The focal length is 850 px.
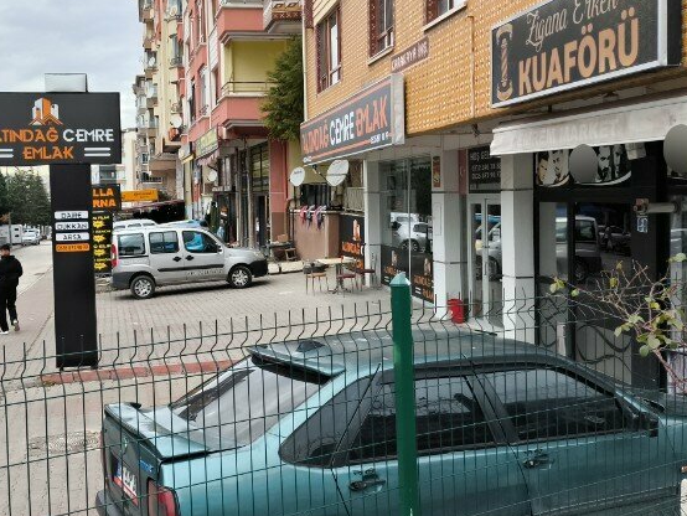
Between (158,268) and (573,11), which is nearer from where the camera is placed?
(573,11)

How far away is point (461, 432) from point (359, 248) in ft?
60.7

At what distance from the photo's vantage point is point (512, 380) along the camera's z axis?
471 centimetres

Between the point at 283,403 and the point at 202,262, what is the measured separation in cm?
2039

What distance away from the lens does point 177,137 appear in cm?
5191

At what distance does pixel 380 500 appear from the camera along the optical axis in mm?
4223

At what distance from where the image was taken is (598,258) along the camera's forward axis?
1143cm

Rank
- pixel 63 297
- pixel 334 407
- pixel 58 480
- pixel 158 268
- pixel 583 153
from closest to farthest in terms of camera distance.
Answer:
pixel 334 407, pixel 58 480, pixel 583 153, pixel 63 297, pixel 158 268

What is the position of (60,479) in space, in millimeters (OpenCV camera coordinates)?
(-2471, 1933, 7244)

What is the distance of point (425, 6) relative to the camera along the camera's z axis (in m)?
13.6

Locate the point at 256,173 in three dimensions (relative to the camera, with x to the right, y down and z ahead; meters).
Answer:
(-3.81, -3.69, 36.55)

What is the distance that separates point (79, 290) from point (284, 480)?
9622 mm

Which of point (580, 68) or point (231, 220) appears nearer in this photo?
point (580, 68)

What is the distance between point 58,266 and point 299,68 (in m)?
16.4

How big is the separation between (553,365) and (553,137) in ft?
16.2

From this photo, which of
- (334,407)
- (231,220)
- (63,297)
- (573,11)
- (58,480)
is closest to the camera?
(334,407)

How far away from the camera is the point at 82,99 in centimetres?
1270

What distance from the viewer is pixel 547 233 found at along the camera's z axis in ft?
41.3

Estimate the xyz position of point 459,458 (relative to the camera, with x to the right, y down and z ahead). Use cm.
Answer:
(59, 103, 445)

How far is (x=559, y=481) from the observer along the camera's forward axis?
471 cm

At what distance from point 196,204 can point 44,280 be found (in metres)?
19.7

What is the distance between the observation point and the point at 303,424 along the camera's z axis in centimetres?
422

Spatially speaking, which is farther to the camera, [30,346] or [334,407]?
[30,346]
